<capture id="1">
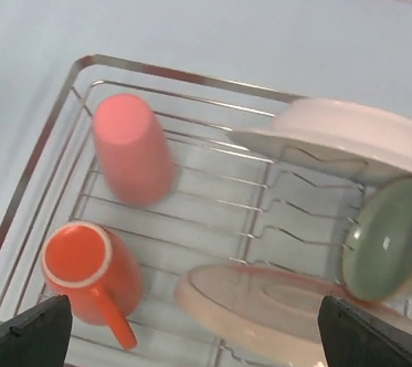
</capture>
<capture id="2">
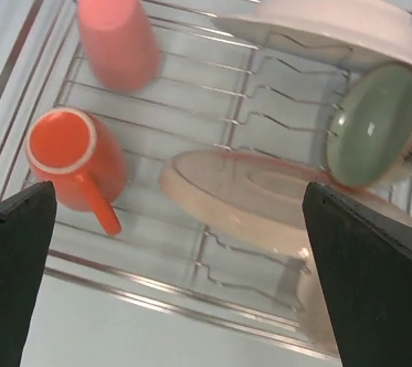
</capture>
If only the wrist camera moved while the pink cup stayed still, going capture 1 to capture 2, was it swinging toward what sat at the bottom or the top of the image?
The bottom.

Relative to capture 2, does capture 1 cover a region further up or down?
Up.

